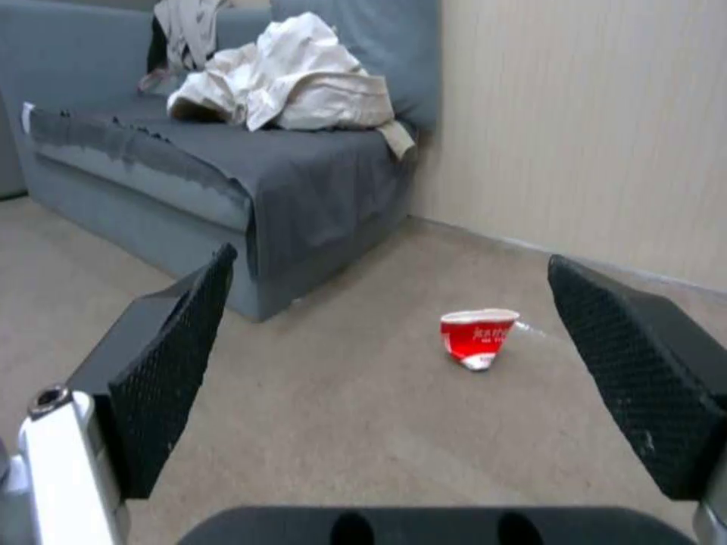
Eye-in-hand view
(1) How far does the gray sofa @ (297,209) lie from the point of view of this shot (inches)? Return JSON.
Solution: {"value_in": 31.5}
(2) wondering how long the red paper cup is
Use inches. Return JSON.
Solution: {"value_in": 4.9}
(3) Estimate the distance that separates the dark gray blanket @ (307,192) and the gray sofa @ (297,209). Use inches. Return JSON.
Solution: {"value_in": 1.7}
